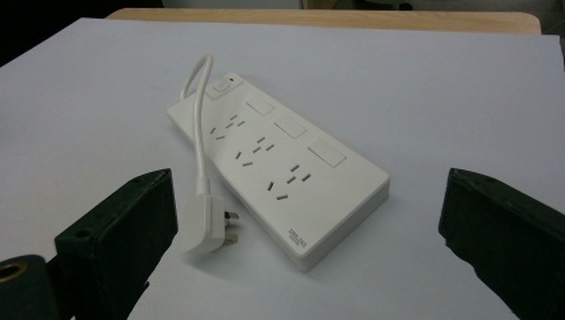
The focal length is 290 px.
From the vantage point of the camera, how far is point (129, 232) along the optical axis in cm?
7.0

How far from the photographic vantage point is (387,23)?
0.418 m

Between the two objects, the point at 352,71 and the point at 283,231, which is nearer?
the point at 283,231

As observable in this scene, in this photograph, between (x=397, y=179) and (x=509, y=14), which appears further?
(x=509, y=14)

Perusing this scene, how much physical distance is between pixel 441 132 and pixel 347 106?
89 mm

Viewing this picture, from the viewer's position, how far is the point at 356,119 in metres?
0.275

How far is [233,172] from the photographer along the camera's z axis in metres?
0.227

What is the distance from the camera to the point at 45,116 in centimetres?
38.0

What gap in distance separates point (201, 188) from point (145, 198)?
133 mm

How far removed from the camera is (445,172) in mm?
222

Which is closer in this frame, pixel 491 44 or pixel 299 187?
pixel 299 187

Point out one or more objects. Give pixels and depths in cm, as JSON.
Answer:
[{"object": "plug", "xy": [204, 231], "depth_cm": 18.3}]

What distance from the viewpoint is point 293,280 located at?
0.190 metres

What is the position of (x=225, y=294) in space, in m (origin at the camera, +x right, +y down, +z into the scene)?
(-0.037, 0.089, 0.192)

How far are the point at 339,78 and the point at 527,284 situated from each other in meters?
0.282

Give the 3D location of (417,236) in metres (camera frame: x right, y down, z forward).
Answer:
(0.091, 0.052, 0.194)

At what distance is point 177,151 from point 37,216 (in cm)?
13.9

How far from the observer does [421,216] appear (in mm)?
203
